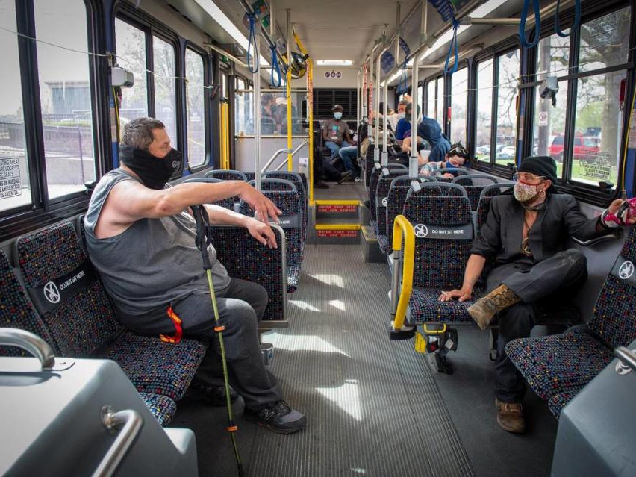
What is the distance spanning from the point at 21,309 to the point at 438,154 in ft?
20.1

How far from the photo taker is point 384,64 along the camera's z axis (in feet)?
30.9

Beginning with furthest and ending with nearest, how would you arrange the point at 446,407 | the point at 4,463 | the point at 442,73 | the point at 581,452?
the point at 442,73
the point at 446,407
the point at 581,452
the point at 4,463

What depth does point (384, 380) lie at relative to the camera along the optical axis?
335 centimetres

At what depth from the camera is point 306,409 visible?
2983mm

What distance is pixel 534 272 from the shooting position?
9.81ft

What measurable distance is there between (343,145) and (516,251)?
28.1ft

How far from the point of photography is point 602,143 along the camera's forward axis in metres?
4.18

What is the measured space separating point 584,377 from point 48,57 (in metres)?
3.52

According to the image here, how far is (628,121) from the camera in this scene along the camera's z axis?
3.57 m

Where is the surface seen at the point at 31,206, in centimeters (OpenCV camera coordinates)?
(-171, -19, 325)

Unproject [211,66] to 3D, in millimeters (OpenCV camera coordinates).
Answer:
(-1557, -2515, 7888)

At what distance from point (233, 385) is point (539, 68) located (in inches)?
184

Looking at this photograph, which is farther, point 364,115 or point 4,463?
point 364,115

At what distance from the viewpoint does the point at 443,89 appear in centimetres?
992

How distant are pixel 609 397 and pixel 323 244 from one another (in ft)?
19.5

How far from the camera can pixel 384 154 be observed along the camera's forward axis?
22.6ft

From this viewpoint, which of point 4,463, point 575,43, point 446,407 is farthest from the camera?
point 575,43

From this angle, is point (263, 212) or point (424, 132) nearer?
point (263, 212)

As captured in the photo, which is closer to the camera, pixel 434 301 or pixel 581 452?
pixel 581 452

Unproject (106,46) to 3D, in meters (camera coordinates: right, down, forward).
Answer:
(-1.62, -1.47, 4.13)

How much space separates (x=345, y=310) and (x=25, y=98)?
112 inches

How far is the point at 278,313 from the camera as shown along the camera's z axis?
131 inches
